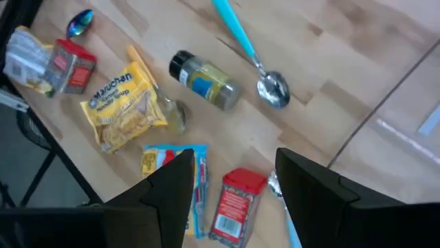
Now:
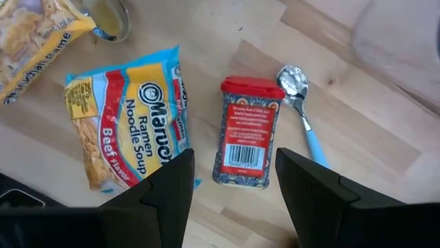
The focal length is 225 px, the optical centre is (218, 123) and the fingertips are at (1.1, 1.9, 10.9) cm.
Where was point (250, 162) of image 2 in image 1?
[231, 230]
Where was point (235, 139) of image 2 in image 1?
[224, 212]
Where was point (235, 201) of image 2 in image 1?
out of view
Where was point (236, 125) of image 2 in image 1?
[226, 204]
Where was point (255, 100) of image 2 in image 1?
[239, 191]
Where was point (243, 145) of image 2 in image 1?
[228, 217]
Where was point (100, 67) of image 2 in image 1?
[164, 143]
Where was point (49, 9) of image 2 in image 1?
[147, 113]
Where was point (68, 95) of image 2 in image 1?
[143, 158]
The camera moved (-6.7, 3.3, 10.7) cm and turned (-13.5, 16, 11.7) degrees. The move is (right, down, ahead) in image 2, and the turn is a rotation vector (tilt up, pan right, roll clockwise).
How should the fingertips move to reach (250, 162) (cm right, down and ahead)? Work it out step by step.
Match in image 1: (231, 230)
Lens distortion: small
Corrected for the turn = (231, 230) rotated by (13.5, -16, -11.7) degrees = (184, 173)
Parallax in x = 184 − 250 = -66 px
Pixels from centre = 184 − 218 = -34 px
Depth = (focal length × move right − pixels from centre × move ahead) / parallax = (225 × (-6.7) − (-34) × 10.7) / (-66) = (-1507.5 − (-363.8)) / (-66) = -1143.7 / (-66) = 17.3 cm
Right of the camera = (x − centre x) × depth / focal length = (250 − 218) × 17.3 / 225 = 2.5 cm
Down from the camera = (y − centre y) × depth / focal length = (162 − 123) × 17.3 / 225 = 3.0 cm
Offset = (right, down, depth) − fingertips = (2.5, 3.0, 17.3) − (1.1, 1.9, 10.9) = (1.4, 1.1, 6.4) cm
Between the fingers? no
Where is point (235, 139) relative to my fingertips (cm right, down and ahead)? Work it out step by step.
Match in image 1: (224, 212)
Lens distortion: small
Corrected for the turn = (224, 212) rotated by (13.5, -16, -11.7) degrees = (174, 160)
Parallax in x = 174 − 235 = -61 px
Pixels from centre = 174 − 218 = -44 px
Depth = (focal length × move right − pixels from centre × move ahead) / parallax = (225 × (-6.7) − (-44) × 10.7) / (-61) = (-1507.5 − (-470.8)) / (-61) = -1036.7 / (-61) = 17.0 cm
Right of the camera = (x − centre x) × depth / focal length = (235 − 218) × 17.0 / 225 = 1.3 cm
Down from the camera = (y − centre y) × depth / focal length = (139 − 123) × 17.0 / 225 = 1.2 cm
Offset = (right, down, depth) − fingertips = (1.3, 1.2, 17.0) − (1.1, 1.9, 10.9) = (0.2, -0.7, 6.1) cm
Between the fingers? no
